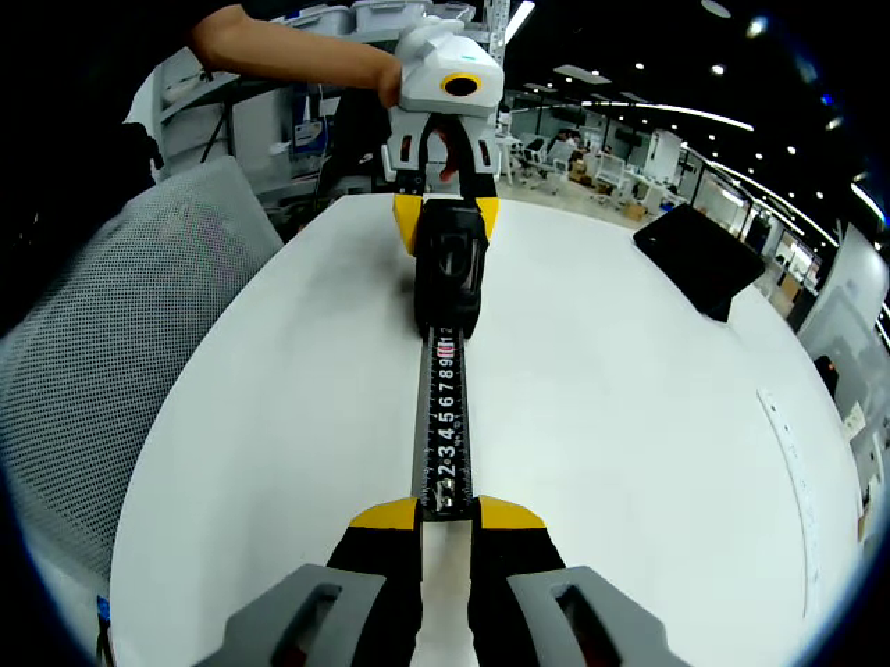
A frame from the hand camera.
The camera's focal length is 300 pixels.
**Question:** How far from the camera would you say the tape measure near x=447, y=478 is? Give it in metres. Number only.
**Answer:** 0.127

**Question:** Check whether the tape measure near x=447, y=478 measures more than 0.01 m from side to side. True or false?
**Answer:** True

